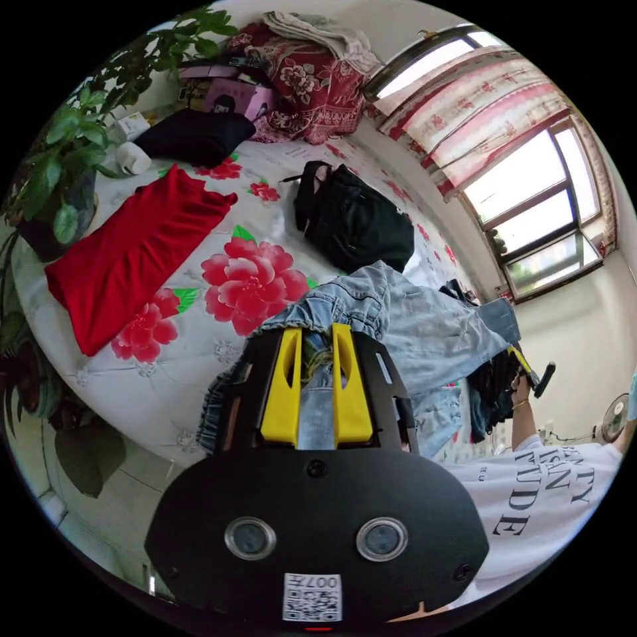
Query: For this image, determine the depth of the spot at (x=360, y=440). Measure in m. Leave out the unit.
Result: 0.061
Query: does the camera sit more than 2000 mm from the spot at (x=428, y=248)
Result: No
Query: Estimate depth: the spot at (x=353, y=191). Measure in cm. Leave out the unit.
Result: 39.8
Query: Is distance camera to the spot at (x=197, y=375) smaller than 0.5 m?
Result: Yes
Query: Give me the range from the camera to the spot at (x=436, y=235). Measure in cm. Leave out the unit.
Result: 124.6
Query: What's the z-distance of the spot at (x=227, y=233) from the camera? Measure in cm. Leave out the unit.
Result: 31.6
